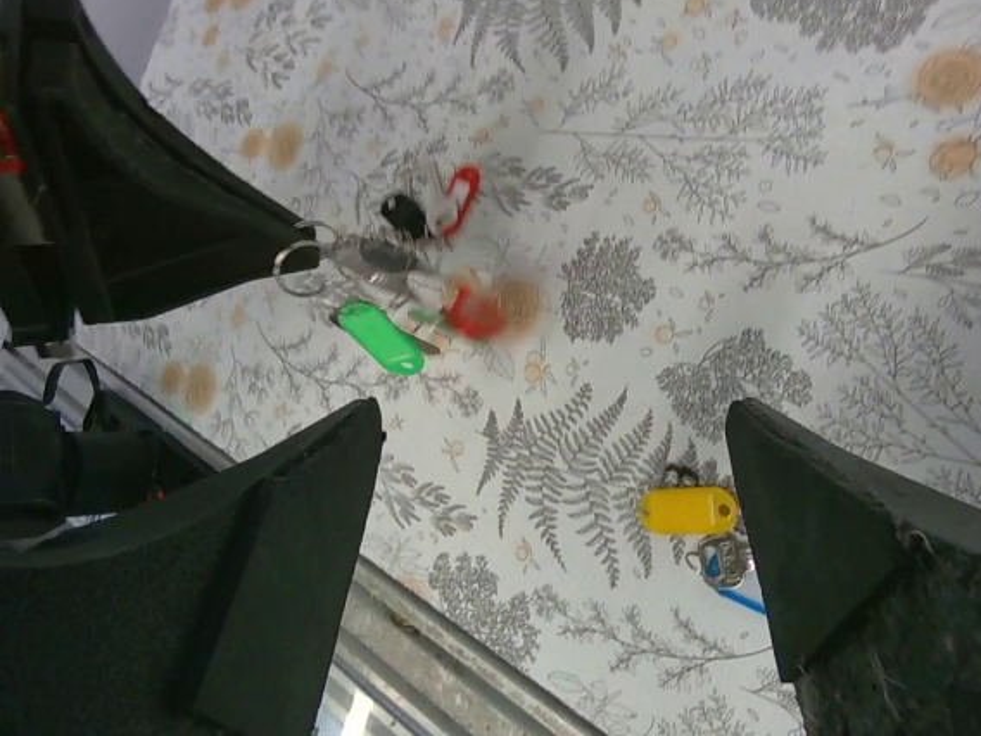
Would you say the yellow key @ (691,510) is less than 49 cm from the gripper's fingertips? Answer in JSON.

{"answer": true}

